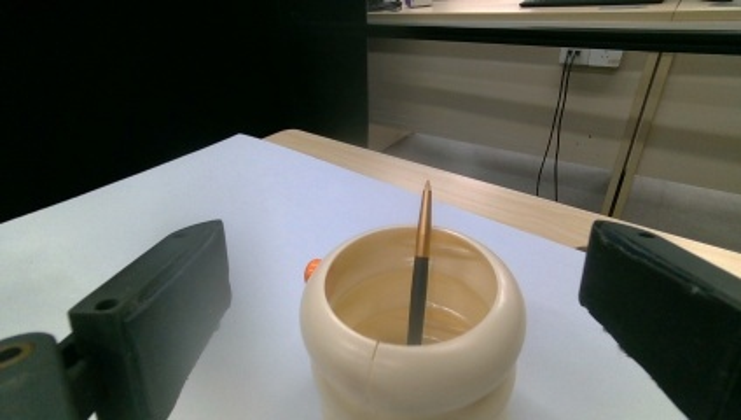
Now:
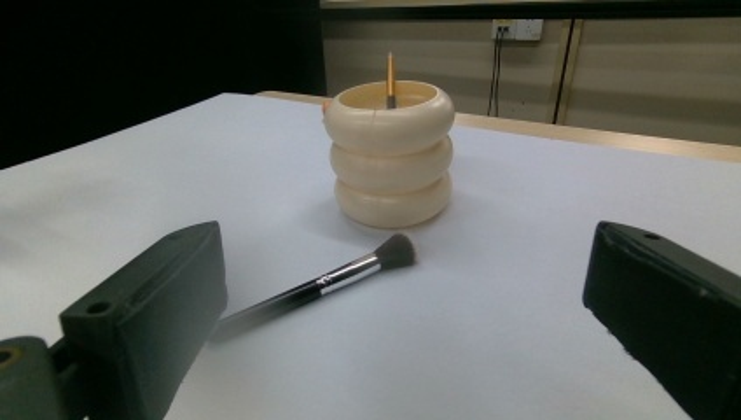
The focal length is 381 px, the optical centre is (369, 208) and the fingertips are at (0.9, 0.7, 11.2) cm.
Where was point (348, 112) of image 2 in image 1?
[334, 327]
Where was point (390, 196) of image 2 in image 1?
out of view
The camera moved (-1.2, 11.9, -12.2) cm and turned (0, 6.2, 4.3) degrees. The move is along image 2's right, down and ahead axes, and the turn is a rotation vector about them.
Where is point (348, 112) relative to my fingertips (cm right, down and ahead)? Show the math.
In image 1: (334, 327)
Lens distortion: small
With the camera's turn undone = (334, 327) rotated by (0, -6.2, -4.3) degrees = (301, 333)
Disparity in y = 333 - 112 = 221 px
Pixels from centre = 333 - 208 = 125 px
Depth = (focal length * move down - pixels from centre * move ahead) / disparity = (381 * 11.9 - 125 * (-12.2)) / 221 = (4533.9 - (-1525)) / 221 = 6058.9 / 221 = 27.4 cm
Right of the camera = (x - centre x) * depth / focal length = (348 - 369) * 27.4 / 381 = -1.5 cm
Down from the camera = (y - centre y) * depth / focal length = (112 - 208) * 27.4 / 381 = -6.9 cm
Offset = (right, down, depth) - fingertips = (-1.5, -6.9, 27.4) - (0.9, 0.7, 11.2) = (-2.4, -7.6, 16.2) cm
Between the fingers? no
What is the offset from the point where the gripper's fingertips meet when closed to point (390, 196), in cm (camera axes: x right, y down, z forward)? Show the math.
In image 1: out of view, so can't triangulate
Depth ~ 29.5 cm
Right of the camera = (x - centre x) * depth / focal length = (390 - 369) * 29.5 / 381 = 1.6 cm
Down from the camera = (y - centre y) * depth / focal length = (196 - 208) * 29.5 / 381 = -0.9 cm
Offset = (right, down, depth) - fingertips = (1.6, -0.9, 29.5) - (0.9, 0.7, 11.2) = (0.7, -1.6, 18.3) cm
Between the fingers? no
